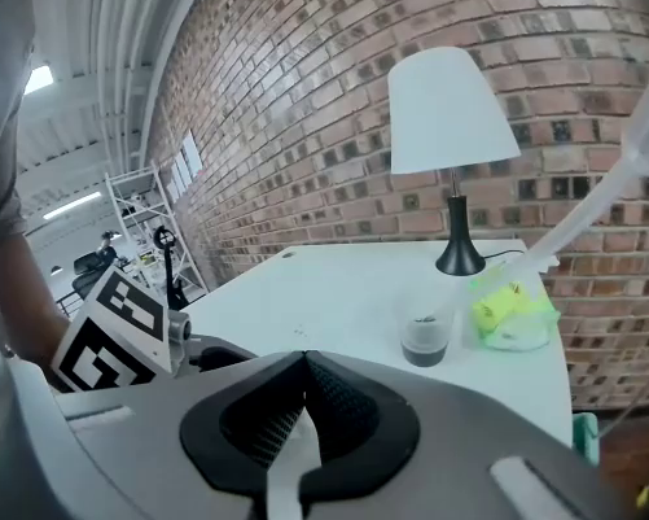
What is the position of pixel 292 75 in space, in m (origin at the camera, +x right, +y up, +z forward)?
(-0.091, 0.598, 0.484)

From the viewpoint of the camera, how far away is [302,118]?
21.58 inches

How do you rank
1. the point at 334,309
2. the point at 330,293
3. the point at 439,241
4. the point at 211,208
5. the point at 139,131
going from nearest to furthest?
the point at 334,309
the point at 330,293
the point at 439,241
the point at 211,208
the point at 139,131

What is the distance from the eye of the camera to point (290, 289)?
464 mm

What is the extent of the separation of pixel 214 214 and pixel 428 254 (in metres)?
1.33

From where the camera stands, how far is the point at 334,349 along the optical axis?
0.26m

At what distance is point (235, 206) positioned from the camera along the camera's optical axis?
102.0cm

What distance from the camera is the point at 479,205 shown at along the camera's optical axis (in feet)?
1.29

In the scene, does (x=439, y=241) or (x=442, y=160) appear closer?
(x=442, y=160)

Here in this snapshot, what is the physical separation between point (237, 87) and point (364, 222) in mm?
787

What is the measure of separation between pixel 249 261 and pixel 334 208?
2.535 feet

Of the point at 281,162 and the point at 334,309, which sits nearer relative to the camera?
the point at 334,309

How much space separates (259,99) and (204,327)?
80.5cm

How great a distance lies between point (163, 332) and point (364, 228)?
0.58 m

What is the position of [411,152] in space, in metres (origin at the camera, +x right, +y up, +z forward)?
(0.125, 0.151, 0.247)

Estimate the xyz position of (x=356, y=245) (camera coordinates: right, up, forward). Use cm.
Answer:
(10.4, 4.5, 62.1)

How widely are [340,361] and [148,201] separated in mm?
3266

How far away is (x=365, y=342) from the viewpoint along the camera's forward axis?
9.93 inches

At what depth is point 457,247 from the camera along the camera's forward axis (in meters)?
0.33

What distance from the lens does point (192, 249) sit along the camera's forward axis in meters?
2.02

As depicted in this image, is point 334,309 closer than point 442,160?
No

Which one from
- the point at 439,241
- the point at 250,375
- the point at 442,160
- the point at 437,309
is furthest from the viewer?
the point at 439,241

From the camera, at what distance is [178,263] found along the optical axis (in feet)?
7.14
